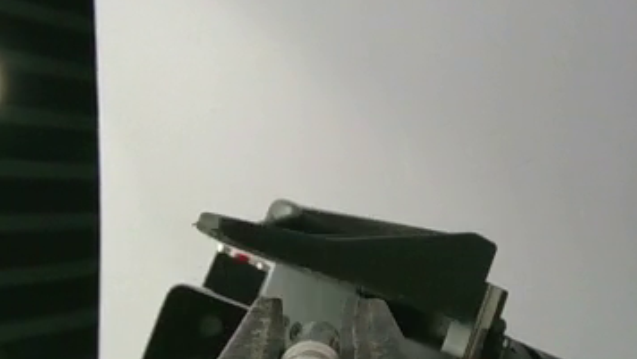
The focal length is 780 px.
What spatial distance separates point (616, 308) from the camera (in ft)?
2.026

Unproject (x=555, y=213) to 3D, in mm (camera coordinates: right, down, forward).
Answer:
(200, 29, 642)

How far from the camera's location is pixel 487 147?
67.2cm

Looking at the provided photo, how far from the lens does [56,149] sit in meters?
2.863

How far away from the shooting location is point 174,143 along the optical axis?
2.788 ft

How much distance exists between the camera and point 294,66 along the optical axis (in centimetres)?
77.1

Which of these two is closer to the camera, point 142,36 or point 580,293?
point 580,293

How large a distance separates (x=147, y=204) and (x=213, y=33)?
20.3cm

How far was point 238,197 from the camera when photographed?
80.6 cm

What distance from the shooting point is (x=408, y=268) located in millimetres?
189

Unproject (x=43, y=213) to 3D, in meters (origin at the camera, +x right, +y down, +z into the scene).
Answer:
(-0.968, 0.124, 2.796)

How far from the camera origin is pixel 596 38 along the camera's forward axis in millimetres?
625

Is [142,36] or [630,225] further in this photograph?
[142,36]

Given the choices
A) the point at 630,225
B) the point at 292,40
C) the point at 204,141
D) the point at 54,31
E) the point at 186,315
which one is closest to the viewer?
the point at 186,315

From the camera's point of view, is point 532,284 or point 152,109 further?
point 152,109

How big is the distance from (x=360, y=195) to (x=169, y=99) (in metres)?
0.253

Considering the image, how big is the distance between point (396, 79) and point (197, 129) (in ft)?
0.767

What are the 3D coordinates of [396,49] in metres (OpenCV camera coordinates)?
(0.072, -0.119, 0.715)

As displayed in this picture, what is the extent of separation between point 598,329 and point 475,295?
0.473 m

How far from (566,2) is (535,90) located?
0.246ft

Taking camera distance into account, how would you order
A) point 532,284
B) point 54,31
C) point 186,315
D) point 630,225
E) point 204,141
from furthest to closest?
1. point 54,31
2. point 204,141
3. point 532,284
4. point 630,225
5. point 186,315

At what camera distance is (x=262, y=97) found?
2.596ft

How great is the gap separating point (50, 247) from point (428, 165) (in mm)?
2365
